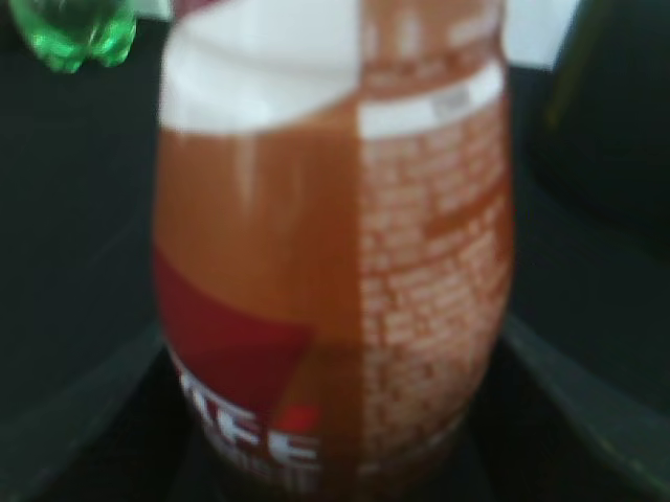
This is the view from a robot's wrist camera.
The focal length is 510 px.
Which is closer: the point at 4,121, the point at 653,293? the point at 653,293
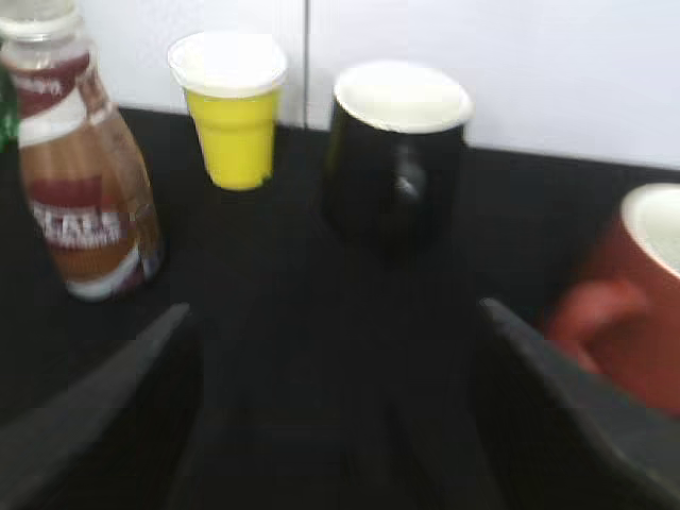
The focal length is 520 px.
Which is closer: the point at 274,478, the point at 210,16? the point at 274,478
